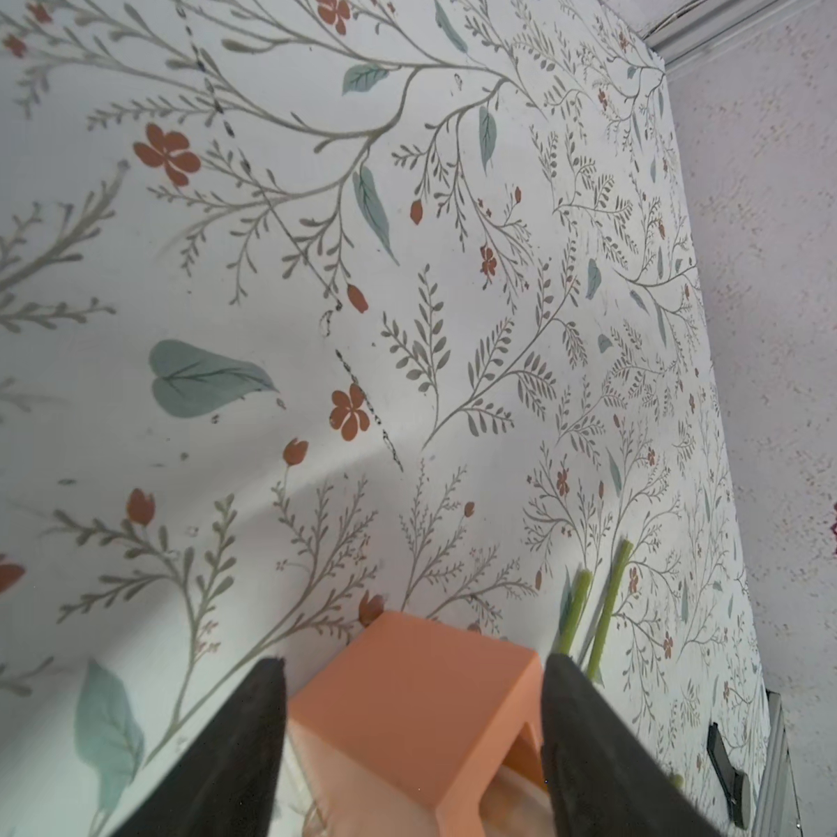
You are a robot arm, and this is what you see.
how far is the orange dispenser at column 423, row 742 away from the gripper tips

1.2 cm

